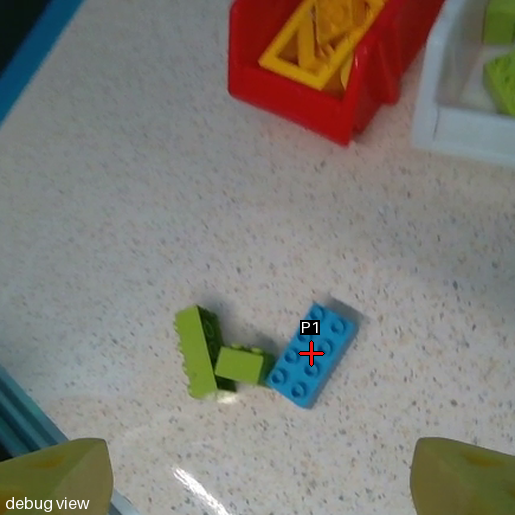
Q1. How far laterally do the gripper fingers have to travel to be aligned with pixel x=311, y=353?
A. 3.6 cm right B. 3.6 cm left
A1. A. 3.6 cm right

